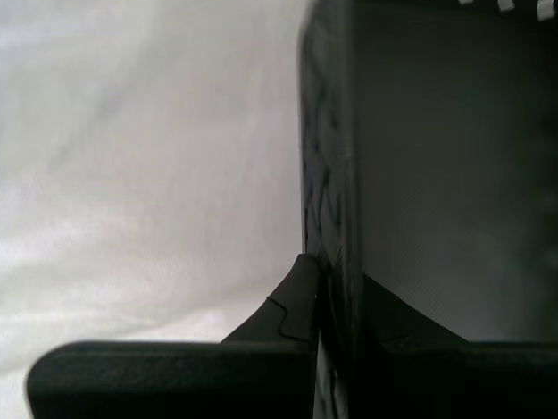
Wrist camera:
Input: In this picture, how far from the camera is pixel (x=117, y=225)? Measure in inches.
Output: roughly 7.7in
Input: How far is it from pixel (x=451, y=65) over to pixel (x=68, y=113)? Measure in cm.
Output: roughly 19.9cm
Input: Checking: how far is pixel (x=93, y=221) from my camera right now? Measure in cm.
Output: roughly 19.5cm
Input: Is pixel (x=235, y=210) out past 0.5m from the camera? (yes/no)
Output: no
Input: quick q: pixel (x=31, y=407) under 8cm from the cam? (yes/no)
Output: yes
